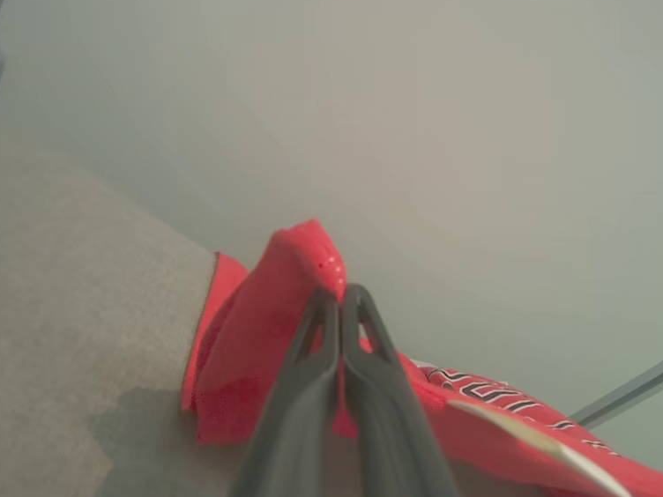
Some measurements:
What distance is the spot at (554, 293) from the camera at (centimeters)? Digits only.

54.8

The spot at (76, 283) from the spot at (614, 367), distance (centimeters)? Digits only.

69.8

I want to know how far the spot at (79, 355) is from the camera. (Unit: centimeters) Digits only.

16.2

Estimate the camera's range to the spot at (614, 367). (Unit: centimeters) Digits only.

62.0

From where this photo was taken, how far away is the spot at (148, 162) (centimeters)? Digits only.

47.4

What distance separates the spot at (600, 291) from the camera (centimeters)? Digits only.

54.4

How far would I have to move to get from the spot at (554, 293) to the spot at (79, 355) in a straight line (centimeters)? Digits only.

54.1

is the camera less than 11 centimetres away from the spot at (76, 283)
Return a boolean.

false

